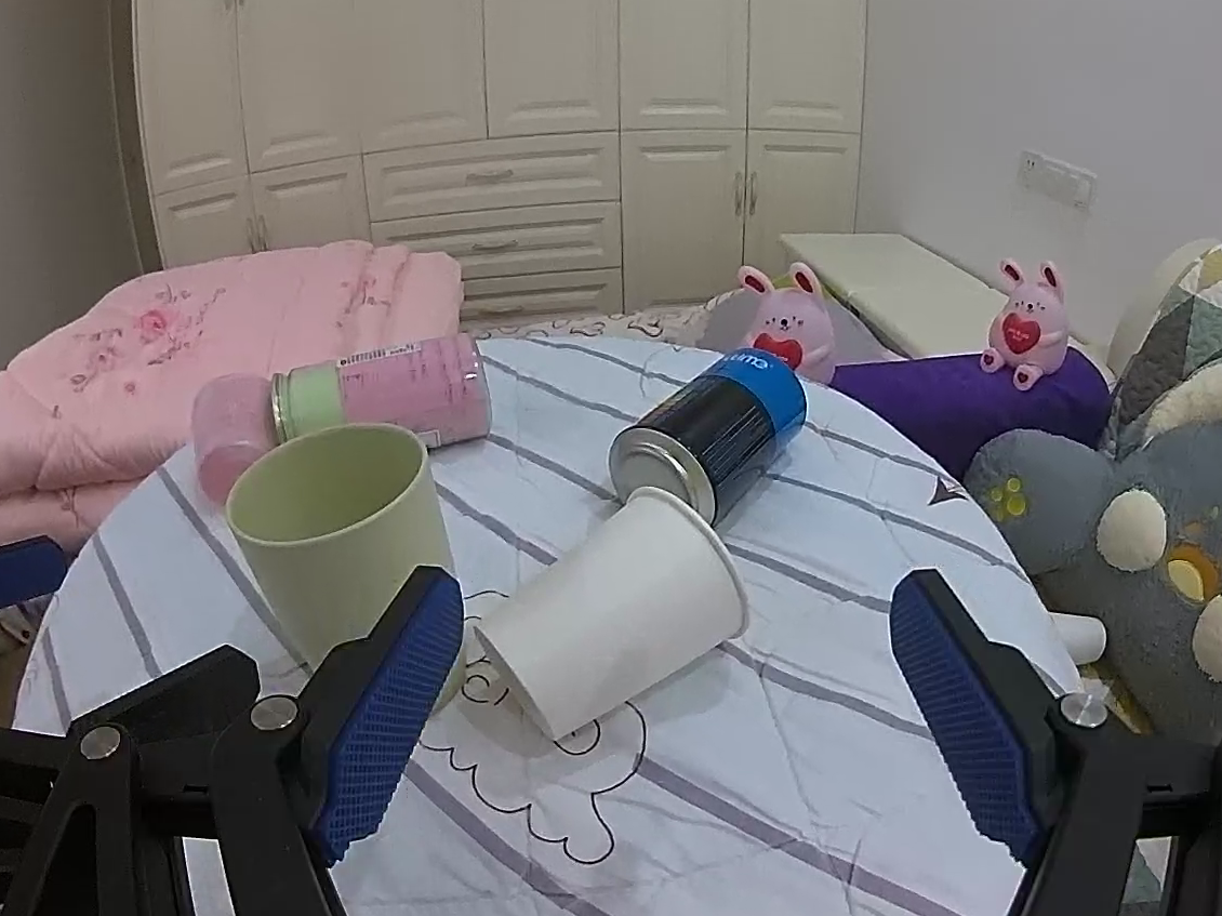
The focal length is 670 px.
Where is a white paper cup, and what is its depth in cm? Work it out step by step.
Pixel: (651, 593)
Edge pixels: (573, 550), (659, 680)
Apparent size = sqrt((659 - 573)**2 + (680 - 550)**2) = 156 px
True size ~ 5.9 cm
Depth = focal length * true size / apparent size = 670 * 5.9 / 156 = 25.3 cm
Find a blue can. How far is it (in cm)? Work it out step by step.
Pixel: (724, 427)
Edge pixels: (676, 393), (747, 489)
Apparent size = sqrt((747 - 676)**2 + (489 - 393)**2) = 119 px
True size ~ 6.2 cm
Depth = focal length * true size / apparent size = 670 * 6.2 / 119 = 34.9 cm
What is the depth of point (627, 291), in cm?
213.1
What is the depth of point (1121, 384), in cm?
79.3
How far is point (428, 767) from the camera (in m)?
0.215
